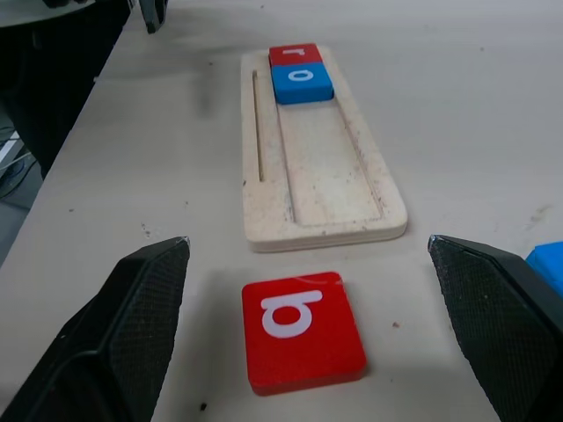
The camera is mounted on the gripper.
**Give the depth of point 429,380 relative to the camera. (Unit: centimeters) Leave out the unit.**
8.9

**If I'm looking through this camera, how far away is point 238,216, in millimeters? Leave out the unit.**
137

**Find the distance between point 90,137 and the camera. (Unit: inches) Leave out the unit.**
7.3

